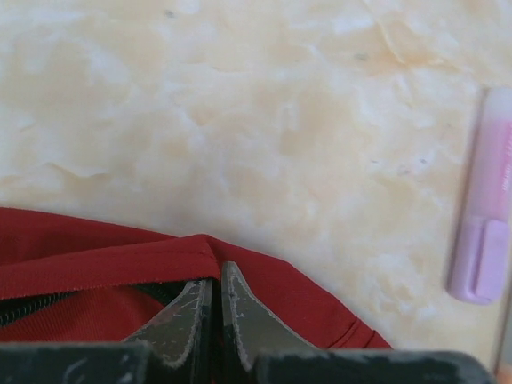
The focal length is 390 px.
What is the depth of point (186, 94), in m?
0.188
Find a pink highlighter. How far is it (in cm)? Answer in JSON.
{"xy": [488, 196], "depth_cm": 20.3}
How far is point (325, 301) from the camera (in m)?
0.190
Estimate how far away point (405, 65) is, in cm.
20.9
